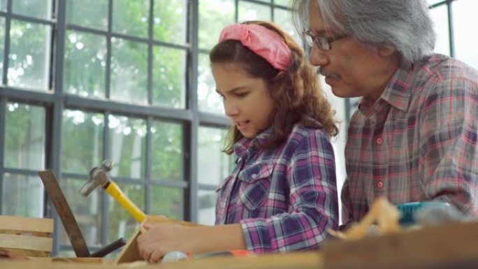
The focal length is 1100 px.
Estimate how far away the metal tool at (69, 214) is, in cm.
197.2
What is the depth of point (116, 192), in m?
2.393
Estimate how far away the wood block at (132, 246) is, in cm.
183.6
